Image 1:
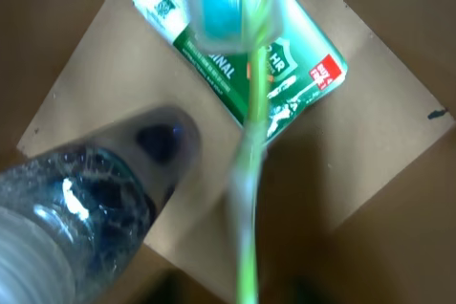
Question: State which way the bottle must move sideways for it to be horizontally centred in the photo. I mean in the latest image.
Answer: right

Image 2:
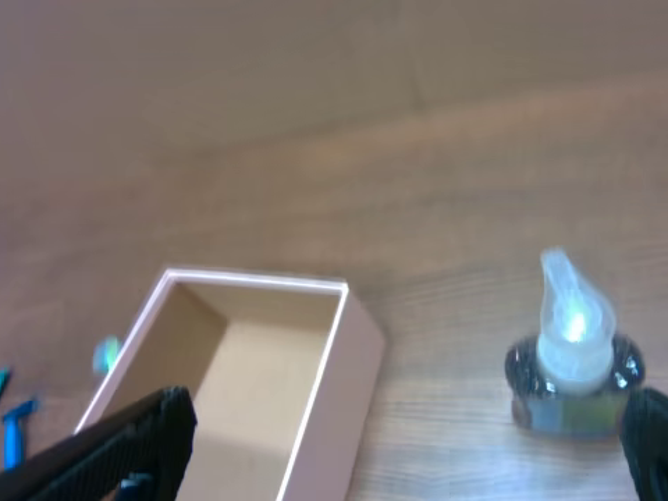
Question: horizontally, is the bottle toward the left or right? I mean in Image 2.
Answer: right

